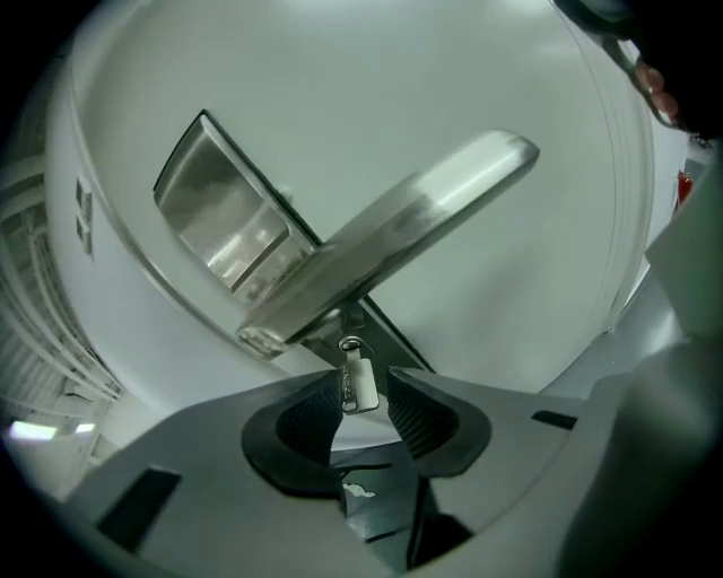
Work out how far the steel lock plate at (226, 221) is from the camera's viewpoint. roughly 7.9 cm
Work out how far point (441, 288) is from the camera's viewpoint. roughly 13.1 cm
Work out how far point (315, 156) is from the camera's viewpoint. roughly 8.0 cm
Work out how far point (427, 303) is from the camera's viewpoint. roughly 13.6 cm
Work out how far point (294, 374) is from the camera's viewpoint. roughly 16.5 cm
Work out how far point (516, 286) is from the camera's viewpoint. roughly 14.2 cm
